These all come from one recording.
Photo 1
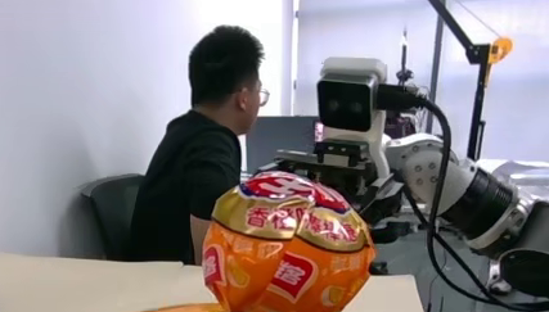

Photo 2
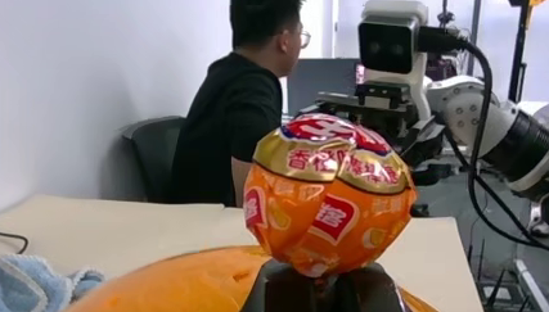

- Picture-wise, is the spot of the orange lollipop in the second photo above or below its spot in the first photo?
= above
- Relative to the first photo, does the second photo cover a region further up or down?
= down
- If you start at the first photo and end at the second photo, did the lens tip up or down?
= down
